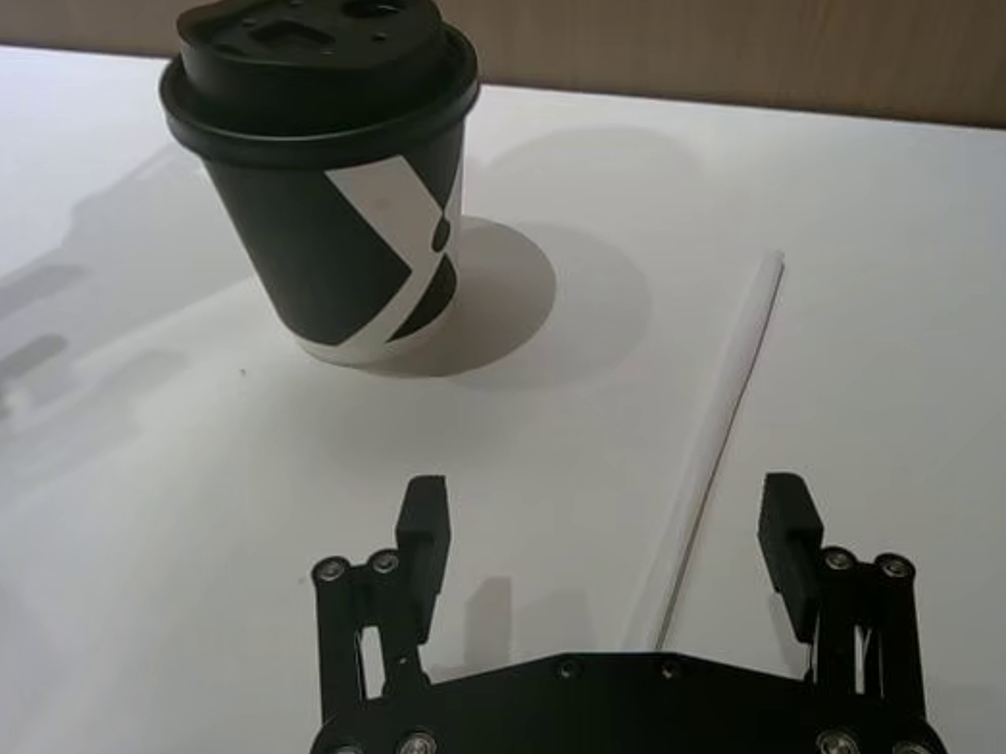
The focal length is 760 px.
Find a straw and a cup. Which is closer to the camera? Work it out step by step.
Straw: pixel (712, 435), depth ≈ 23.1 cm
Cup: pixel (283, 235), depth ≈ 20.2 cm
Comparison: 20.2 < 23.1
Closer: cup
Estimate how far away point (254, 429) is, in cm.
22.8
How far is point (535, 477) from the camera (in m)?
0.22
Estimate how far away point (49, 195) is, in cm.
31.4
